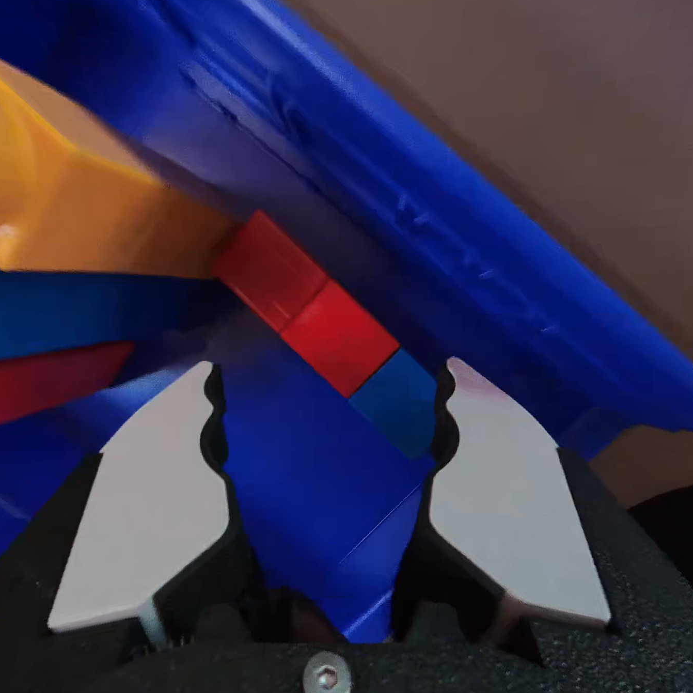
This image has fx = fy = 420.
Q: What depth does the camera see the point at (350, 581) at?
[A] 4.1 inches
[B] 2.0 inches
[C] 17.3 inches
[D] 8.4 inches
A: D
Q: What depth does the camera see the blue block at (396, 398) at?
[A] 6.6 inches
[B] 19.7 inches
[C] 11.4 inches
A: A
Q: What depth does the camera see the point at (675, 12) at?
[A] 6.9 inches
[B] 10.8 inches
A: A
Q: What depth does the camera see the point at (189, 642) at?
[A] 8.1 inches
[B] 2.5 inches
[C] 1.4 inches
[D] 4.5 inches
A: B
